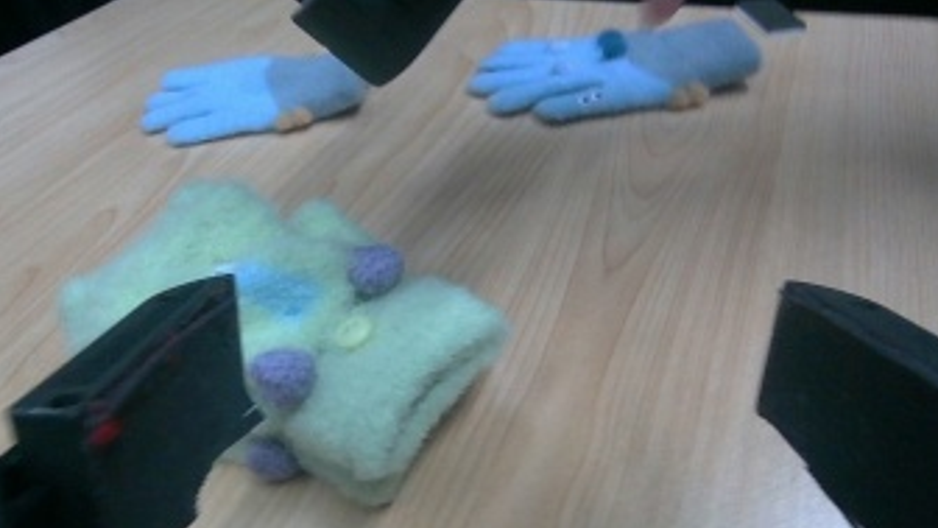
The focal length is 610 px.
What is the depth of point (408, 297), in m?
0.167
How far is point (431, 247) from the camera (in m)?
0.235
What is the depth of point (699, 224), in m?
0.225
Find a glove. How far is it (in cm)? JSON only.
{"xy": [612, 71], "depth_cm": 29.7}
